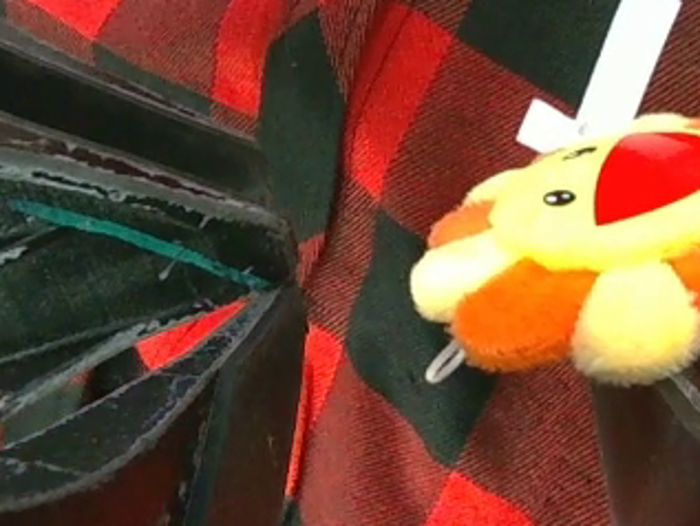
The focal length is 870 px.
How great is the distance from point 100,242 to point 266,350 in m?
0.027

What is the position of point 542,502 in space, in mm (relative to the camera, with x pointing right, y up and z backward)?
(37, -45, -164)

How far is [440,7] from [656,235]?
8.2 centimetres

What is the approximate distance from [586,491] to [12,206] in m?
0.108

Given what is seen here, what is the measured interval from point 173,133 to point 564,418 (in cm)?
8.6

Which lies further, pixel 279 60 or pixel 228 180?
pixel 279 60

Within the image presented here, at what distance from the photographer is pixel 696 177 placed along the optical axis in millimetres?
105

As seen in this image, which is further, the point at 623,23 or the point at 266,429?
the point at 623,23

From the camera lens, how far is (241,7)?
0.184 m

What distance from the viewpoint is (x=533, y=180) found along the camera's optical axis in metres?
0.120

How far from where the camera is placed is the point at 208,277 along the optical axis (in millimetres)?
135

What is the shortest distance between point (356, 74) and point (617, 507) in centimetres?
9.3

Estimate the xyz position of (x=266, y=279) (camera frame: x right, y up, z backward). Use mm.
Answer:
(-13, -2, -139)

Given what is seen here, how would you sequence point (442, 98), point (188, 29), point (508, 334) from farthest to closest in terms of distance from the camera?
point (188, 29)
point (442, 98)
point (508, 334)

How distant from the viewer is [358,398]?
18.8 centimetres

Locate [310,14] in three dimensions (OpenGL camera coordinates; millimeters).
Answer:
(-8, 50, -172)

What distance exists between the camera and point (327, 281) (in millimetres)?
191

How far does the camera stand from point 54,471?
0.077 metres

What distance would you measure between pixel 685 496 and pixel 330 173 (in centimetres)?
10.9

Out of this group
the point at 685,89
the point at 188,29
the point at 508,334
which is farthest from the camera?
the point at 188,29

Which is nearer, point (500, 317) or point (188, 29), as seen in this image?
point (500, 317)

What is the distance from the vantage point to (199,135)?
151 millimetres

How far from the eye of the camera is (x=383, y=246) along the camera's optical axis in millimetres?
180
